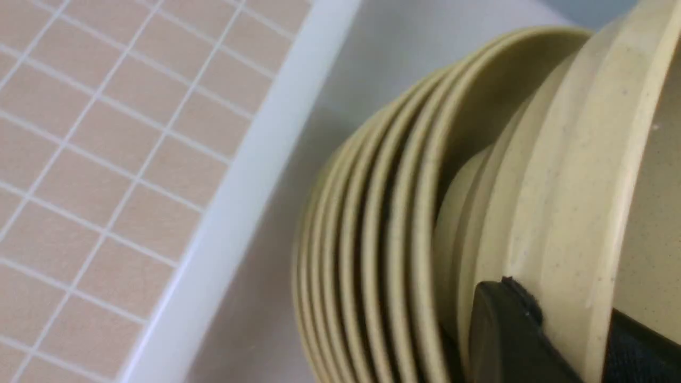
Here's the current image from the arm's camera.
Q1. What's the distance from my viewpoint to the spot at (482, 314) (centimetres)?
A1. Around 11.2 cm.

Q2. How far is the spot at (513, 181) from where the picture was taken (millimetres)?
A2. Around 128 mm.

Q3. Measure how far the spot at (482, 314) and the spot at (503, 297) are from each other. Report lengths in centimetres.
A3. Around 0.8 cm.

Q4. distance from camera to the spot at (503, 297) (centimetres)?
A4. Around 10.6 cm.

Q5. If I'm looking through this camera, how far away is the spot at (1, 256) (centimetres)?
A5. Around 29.9 cm.

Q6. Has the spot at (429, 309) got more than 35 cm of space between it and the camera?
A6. No.

